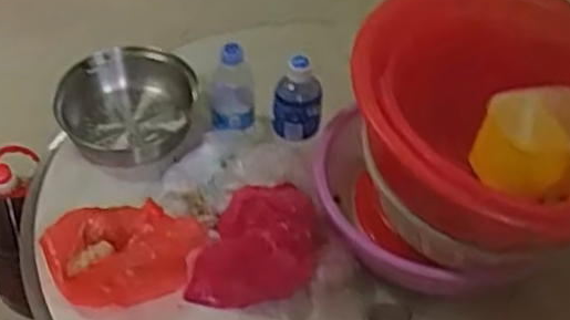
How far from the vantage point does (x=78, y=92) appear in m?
1.27

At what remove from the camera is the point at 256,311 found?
104.5 centimetres

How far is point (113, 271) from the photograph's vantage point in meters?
1.02

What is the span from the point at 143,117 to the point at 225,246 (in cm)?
34.9

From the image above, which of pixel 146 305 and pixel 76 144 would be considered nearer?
pixel 146 305

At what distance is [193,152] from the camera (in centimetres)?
113.6

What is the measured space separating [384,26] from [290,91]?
0.18m

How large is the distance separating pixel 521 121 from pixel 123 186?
0.57 meters

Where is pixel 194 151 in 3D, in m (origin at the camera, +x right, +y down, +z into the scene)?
(-0.126, -0.012, 1.136)

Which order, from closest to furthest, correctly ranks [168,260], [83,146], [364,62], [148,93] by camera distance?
[364,62]
[168,260]
[83,146]
[148,93]

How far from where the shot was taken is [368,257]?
0.99 metres

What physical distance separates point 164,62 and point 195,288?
0.39m

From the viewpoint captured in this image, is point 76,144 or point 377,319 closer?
point 377,319

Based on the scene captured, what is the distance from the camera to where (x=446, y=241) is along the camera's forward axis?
988 mm

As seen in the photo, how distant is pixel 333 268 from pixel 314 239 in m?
0.04

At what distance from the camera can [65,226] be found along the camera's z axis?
1.09m

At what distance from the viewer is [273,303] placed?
40.78 inches

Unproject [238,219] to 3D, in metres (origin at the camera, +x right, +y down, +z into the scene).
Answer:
(-0.059, 0.076, 1.039)

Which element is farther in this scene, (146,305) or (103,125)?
(103,125)

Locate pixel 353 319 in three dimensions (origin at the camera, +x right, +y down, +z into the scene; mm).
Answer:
(82, 194, 1013)

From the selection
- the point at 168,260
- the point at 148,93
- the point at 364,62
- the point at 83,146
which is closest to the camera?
the point at 364,62

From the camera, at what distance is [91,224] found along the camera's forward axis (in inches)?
42.92

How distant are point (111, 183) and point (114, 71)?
20.1 centimetres
